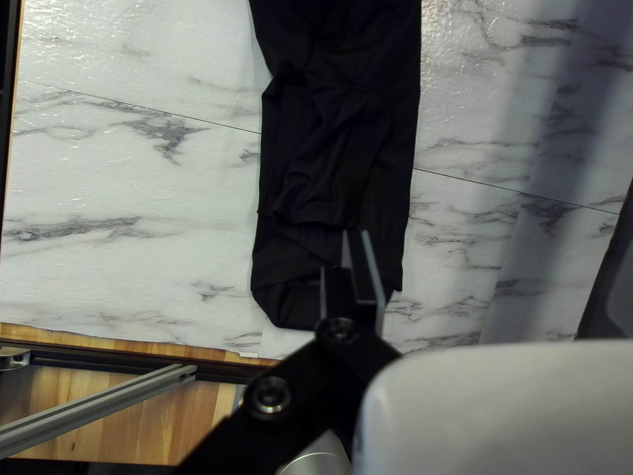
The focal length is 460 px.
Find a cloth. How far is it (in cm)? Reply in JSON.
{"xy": [340, 45], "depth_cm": 48.6}
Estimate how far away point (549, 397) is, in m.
0.070
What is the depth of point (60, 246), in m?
0.521
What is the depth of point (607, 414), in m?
0.067
